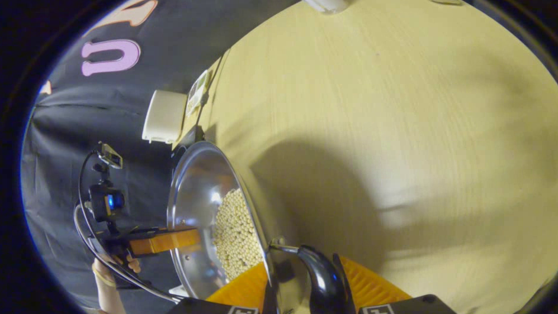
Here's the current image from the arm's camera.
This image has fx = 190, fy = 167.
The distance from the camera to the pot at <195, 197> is 11.7 in.
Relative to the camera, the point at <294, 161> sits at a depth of 10.3 in.
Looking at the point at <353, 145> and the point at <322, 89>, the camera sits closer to the point at <353, 145>.
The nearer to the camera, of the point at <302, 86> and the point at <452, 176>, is the point at <452, 176>.
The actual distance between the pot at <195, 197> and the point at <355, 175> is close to 10.1 in.
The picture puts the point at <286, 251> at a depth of 4.1 in.
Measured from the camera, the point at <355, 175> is 7.7 in away.
